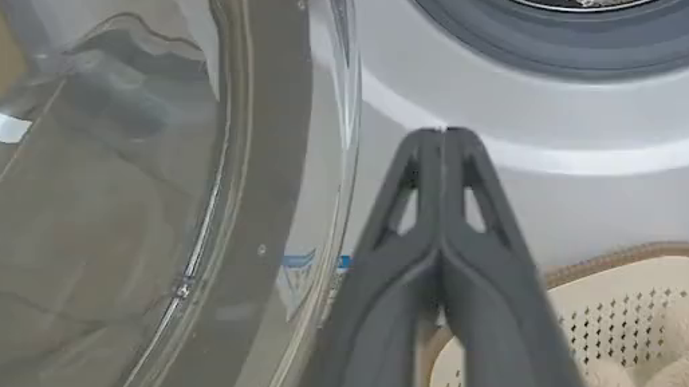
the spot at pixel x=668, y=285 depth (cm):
55.5
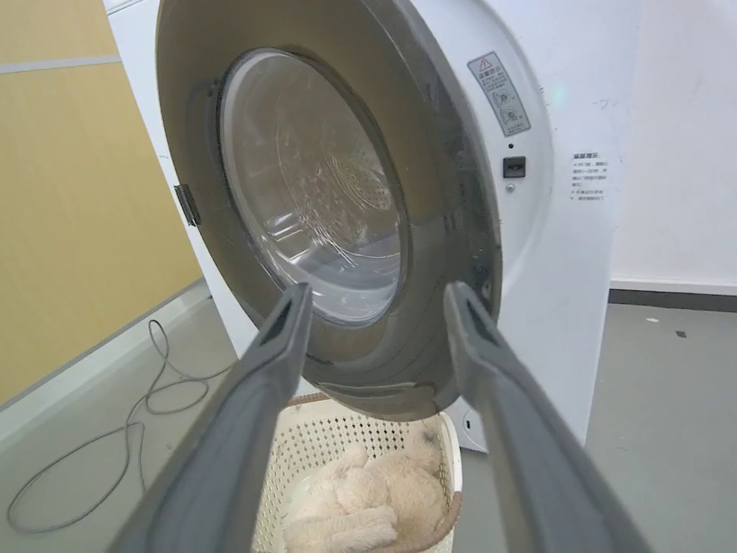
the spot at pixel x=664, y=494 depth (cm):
52.2
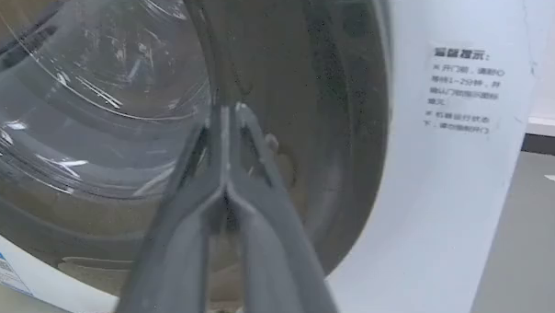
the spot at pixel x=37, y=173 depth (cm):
39.7
